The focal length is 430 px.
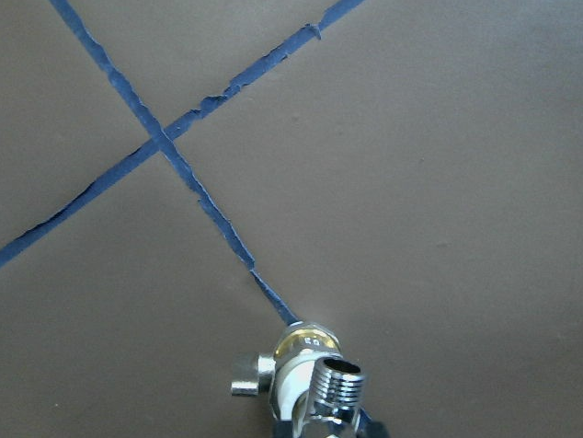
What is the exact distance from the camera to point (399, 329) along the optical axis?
10.75 inches

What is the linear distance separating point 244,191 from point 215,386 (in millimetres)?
127

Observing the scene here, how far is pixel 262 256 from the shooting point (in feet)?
0.91

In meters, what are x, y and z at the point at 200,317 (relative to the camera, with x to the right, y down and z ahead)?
(-0.060, 0.064, 0.277)

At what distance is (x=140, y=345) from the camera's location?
0.910 feet

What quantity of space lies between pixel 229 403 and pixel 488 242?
0.20 meters

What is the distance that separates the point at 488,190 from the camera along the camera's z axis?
10.90 inches

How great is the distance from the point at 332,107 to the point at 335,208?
6.8 cm

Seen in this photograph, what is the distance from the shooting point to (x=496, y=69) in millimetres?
281

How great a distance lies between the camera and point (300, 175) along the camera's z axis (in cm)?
28.1

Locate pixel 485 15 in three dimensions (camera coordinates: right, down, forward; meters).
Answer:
(0.130, -0.137, 0.284)

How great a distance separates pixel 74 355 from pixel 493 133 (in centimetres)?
31.1

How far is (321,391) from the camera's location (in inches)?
6.25

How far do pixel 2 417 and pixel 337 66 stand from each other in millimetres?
319

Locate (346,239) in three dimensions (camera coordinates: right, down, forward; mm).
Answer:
(36, 14, 278)

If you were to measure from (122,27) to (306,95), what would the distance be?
135mm

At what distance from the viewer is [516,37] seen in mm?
282

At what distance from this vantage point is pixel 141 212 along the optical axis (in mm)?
283
